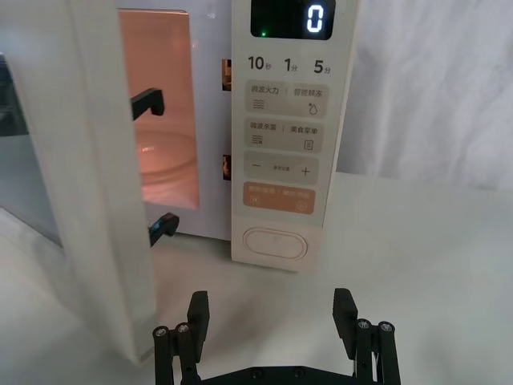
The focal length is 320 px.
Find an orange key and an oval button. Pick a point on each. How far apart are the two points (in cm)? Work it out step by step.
Orange key: at (279, 196), depth ~ 25.7 cm
Oval button: at (275, 243), depth ~ 27.9 cm
Offset in the image plane ~ 4.2 cm
Depth offset = 27.9 - 25.7 = 2.2 cm
Total distance = sqrt(offset in the image plane**2 + depth offset**2) = sqrt(4.2**2 + 2.2**2) = 4.7 cm
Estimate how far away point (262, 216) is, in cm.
26.9
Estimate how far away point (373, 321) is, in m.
0.26
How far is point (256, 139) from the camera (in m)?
0.24
